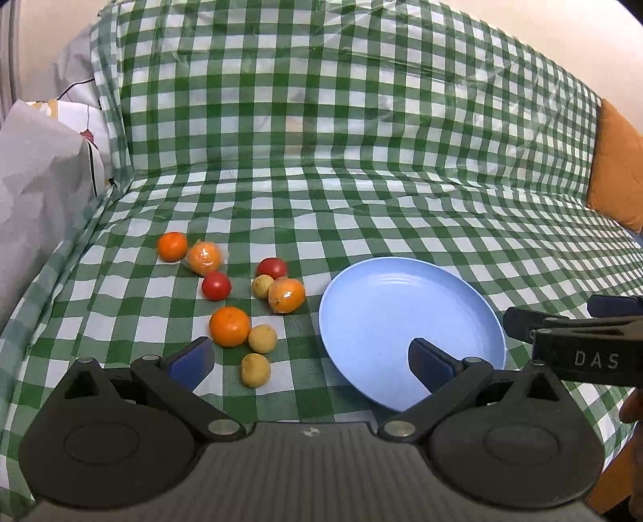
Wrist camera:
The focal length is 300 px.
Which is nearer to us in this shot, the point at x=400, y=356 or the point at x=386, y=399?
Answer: point at x=386, y=399
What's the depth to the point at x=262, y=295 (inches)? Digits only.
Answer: 12.4
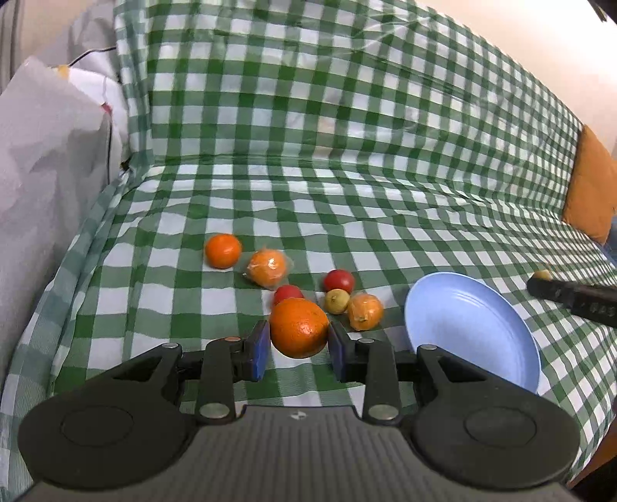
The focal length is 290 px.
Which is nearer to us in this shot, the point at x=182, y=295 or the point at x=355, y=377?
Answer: point at x=355, y=377
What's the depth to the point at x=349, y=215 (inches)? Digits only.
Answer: 17.3
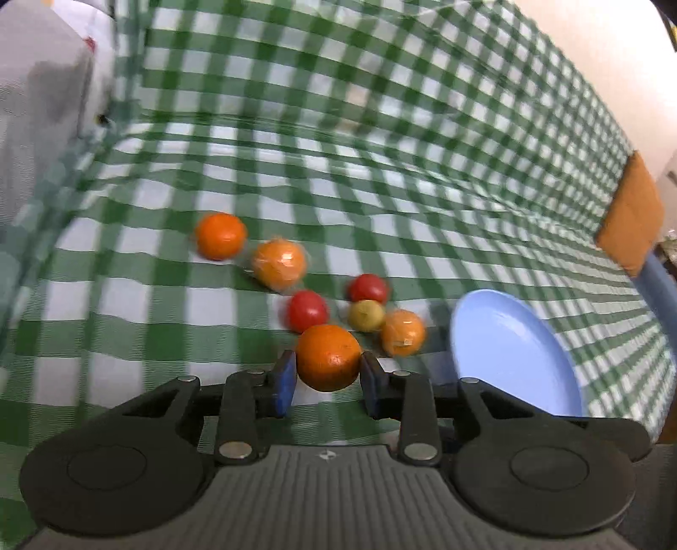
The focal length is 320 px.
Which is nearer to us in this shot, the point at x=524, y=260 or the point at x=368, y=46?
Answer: point at x=368, y=46
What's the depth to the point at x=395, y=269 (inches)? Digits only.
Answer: 12.5
